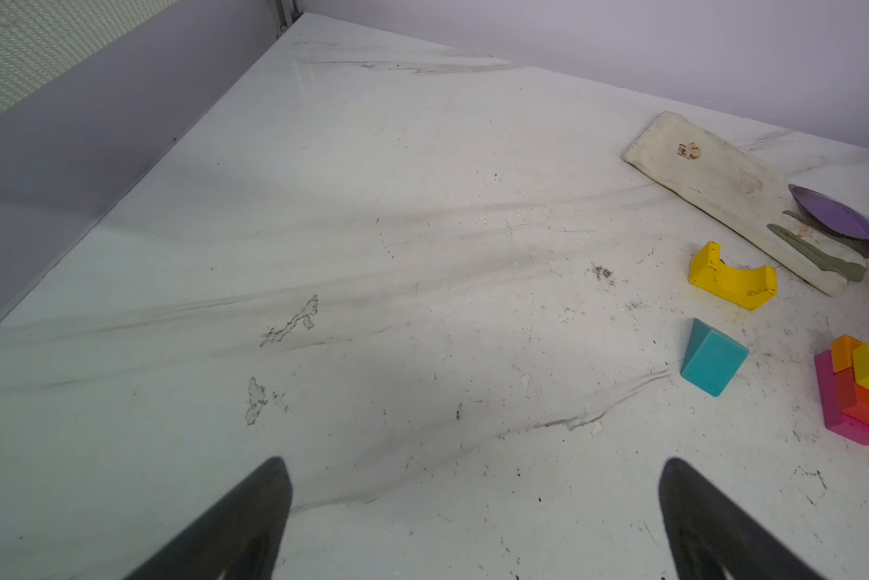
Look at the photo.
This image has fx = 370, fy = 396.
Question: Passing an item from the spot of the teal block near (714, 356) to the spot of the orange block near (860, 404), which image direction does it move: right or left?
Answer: right

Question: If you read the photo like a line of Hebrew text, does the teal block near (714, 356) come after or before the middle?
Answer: before

